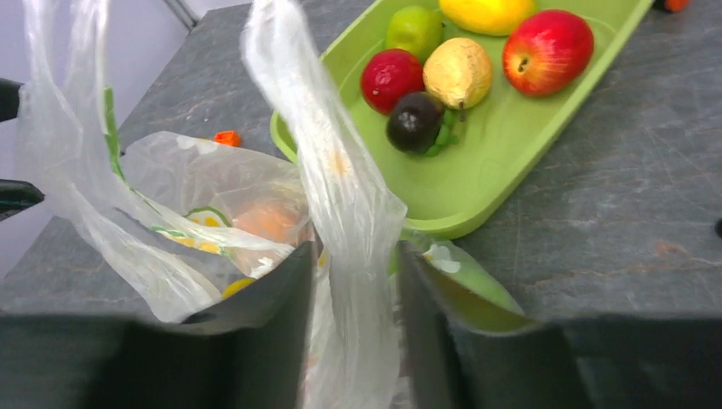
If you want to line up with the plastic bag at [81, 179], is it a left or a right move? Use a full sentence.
To center on the plastic bag at [81, 179], the arm must translate left.
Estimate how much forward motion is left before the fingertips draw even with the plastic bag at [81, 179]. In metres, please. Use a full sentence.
In the pointing direction, the distance still to close between the jaws and the plastic bag at [81, 179] is 0.052m.
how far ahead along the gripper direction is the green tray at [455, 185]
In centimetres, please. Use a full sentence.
The green tray at [455, 185] lies ahead of the gripper tips, along the gripper axis, by 17.0cm.
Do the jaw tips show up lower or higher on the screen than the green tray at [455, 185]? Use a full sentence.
The jaw tips are lower in the image.
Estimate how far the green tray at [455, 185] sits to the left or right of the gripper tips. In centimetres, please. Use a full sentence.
The side offset from the fingertips to the green tray at [455, 185] works out to 9.8cm right.
